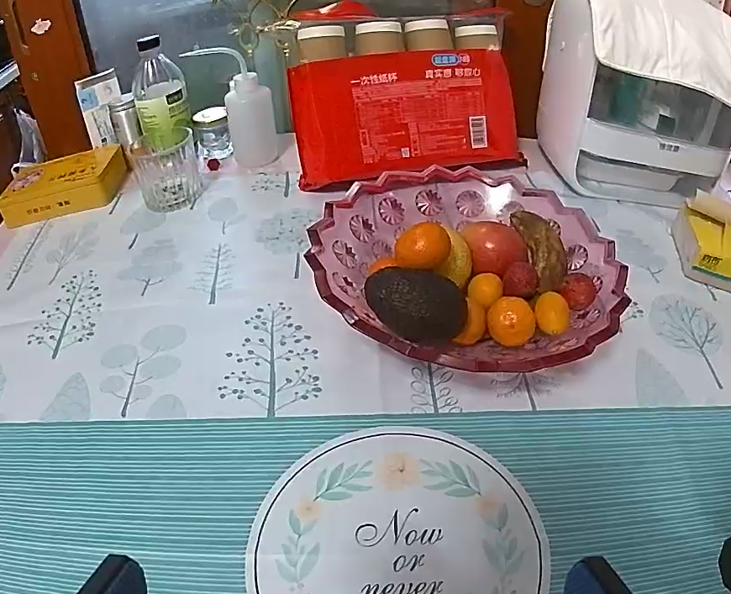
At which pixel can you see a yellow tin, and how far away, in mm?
(63, 184), 607 mm

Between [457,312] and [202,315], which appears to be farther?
[202,315]

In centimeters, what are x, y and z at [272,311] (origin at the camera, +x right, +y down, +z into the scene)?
(-8.4, 1.2, 46.8)

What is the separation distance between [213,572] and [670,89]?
0.689 meters

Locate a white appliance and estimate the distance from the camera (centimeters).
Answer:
[647, 91], 52.5 centimeters

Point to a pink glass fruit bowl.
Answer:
(353,222)

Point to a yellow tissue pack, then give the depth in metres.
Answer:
(727, 251), 0.487 metres

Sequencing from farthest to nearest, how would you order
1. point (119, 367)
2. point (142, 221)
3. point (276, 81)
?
point (276, 81), point (142, 221), point (119, 367)

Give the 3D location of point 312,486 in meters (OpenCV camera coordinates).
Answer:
(-0.037, 0.131, 0.340)

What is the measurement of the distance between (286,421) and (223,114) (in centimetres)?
47.4

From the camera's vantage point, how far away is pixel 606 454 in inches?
14.06

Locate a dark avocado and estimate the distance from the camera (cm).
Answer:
(413, 303), 36.6 cm

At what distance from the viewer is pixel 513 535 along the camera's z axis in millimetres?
312

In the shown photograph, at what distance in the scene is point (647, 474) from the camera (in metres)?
0.343

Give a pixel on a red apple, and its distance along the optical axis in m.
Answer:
[493,247], 0.446 m

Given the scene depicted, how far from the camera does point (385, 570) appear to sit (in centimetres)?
29.5

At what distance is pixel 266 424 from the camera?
1.242 ft

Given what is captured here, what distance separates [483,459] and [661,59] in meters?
0.480

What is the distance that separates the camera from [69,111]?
2.317ft

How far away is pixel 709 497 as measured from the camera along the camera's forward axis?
32.4 centimetres

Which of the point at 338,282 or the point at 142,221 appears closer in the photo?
the point at 338,282

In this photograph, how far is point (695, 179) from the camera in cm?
59.5

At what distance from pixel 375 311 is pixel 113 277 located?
1.036 ft
